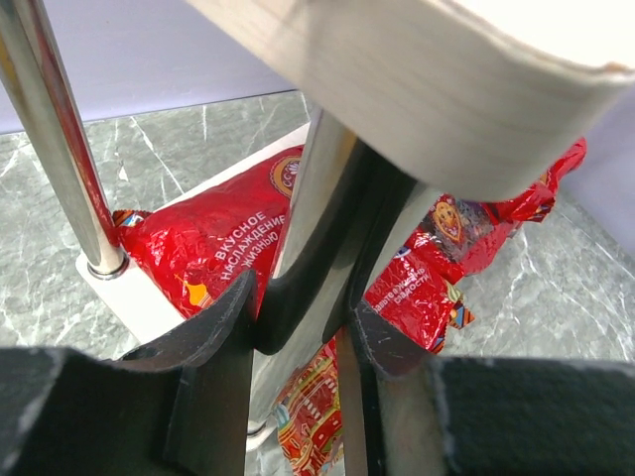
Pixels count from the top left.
1. what is distance of point (x=198, y=90) to the camera
I need it in centimetres. No need to be exact.
Approximately 51 centimetres
2. what is distance of point (x=562, y=118) to the camera
I need it in centimetres. No need to be exact.
Approximately 5 centimetres
3. what is distance of point (x=263, y=117) to the camera
I need it in centimetres. No need to be exact.
Approximately 53 centimetres
4. what is distance of point (x=568, y=193) to the camera
I need it in centimetres. No need to be exact.
Approximately 60 centimetres
